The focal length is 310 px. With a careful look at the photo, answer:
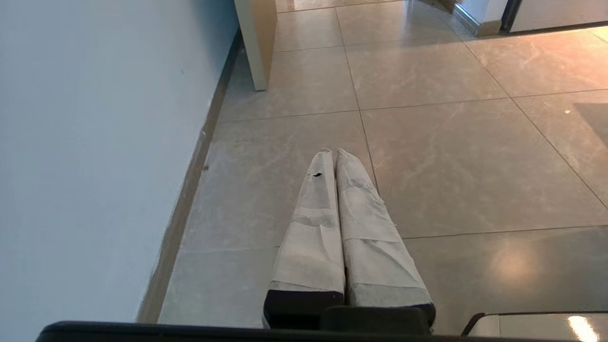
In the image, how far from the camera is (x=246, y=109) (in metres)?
1.353

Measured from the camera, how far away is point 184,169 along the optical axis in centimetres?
100.5

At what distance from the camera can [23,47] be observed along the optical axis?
47.9 centimetres

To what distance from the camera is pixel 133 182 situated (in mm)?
731

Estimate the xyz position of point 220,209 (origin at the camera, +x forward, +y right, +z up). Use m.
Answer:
(0.976, -0.260, -0.103)

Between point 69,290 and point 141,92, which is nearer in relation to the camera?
point 69,290

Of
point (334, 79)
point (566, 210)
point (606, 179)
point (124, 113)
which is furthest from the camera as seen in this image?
point (334, 79)

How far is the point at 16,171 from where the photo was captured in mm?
455

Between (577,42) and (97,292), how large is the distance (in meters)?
2.136

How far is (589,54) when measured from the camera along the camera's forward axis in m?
1.402

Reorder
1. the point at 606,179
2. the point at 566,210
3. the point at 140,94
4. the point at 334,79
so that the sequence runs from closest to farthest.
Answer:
1. the point at 140,94
2. the point at 566,210
3. the point at 606,179
4. the point at 334,79

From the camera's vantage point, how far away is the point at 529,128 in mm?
1105

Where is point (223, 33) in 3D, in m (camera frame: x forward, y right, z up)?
(1.548, -0.397, 0.719)

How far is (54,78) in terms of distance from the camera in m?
0.529

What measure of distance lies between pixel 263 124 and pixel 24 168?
2.834 ft

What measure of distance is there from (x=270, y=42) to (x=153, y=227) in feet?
4.053

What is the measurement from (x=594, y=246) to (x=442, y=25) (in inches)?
56.38

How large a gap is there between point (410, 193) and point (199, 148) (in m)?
0.737

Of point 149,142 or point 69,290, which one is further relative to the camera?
point 149,142

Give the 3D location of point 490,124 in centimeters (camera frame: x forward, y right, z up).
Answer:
(114.1, 70.0, 19.6)

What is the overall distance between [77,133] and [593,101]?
1.664 meters

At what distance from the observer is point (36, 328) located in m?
0.468

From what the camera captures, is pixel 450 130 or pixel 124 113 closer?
pixel 124 113
